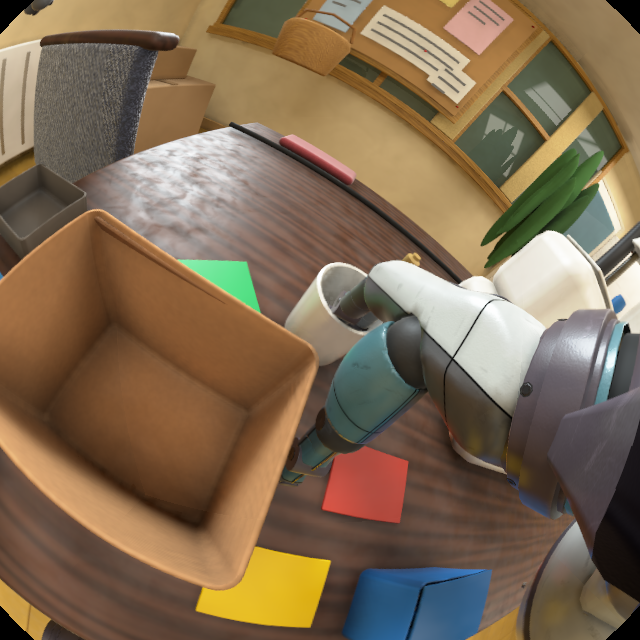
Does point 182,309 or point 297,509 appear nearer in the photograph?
point 182,309

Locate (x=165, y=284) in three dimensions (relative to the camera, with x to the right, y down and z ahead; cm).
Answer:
(-8.6, -2.0, 12.6)

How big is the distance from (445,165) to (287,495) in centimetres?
260.6

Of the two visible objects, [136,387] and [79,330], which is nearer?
[79,330]

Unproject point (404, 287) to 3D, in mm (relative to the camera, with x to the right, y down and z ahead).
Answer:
(37, -14, 110)

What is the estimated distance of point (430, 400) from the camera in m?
0.356

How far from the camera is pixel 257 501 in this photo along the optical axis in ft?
0.271

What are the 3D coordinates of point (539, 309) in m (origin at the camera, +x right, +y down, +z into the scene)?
(0.340, -0.016, 0.299)

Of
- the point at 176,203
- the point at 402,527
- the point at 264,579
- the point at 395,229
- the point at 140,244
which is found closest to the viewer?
the point at 140,244

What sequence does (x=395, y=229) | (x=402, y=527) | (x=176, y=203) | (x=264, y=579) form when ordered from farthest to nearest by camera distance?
(x=395, y=229), (x=176, y=203), (x=402, y=527), (x=264, y=579)

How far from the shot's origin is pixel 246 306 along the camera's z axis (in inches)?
4.79

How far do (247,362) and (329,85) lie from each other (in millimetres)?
2558

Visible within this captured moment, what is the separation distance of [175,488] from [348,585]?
190mm

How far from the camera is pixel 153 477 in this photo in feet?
0.471

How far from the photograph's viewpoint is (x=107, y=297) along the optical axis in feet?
0.513

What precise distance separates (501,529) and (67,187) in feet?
2.796

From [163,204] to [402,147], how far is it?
7.669ft

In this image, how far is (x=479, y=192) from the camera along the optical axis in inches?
76.91

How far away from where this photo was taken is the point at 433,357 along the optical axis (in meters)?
0.079

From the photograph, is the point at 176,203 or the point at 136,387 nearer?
the point at 136,387

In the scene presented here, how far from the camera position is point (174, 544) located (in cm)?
7.2

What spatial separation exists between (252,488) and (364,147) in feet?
8.392

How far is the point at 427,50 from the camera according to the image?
1.032m
